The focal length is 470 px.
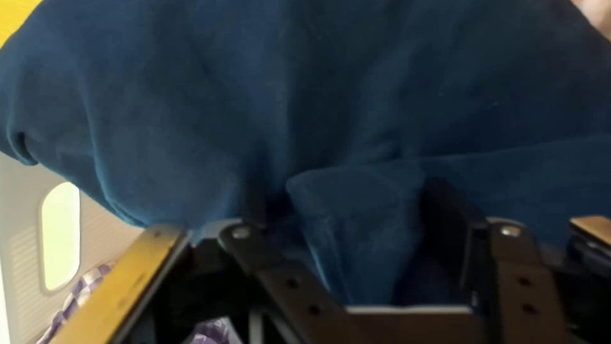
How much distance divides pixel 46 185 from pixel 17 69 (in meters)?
0.12

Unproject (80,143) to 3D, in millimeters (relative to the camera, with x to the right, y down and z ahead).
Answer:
(-99, -13, 197)

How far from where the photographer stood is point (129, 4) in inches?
7.84

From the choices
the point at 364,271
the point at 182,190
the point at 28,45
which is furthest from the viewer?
the point at 28,45

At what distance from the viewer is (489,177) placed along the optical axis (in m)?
0.18

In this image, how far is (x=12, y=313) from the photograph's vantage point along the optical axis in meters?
0.33

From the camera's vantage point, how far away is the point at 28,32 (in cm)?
20.6

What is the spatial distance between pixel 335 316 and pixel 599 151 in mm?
145

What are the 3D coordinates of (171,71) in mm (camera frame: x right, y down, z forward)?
(-56, -42, 189)

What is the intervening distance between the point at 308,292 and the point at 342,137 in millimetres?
101

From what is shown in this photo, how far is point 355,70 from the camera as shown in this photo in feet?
0.63

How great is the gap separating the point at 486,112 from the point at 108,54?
0.16 meters

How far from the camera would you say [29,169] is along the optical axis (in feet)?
0.92

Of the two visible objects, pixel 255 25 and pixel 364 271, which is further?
pixel 255 25

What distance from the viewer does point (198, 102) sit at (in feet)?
0.61

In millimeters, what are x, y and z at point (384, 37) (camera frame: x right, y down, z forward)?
(33, -56, 197)

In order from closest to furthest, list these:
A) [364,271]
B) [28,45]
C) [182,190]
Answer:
1. [364,271]
2. [182,190]
3. [28,45]

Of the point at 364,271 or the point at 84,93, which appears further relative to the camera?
the point at 84,93

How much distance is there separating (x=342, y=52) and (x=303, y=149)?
4.5cm

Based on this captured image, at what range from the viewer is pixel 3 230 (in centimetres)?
28.8

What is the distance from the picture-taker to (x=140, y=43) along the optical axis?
0.629 feet

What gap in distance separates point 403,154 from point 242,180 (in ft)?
0.20
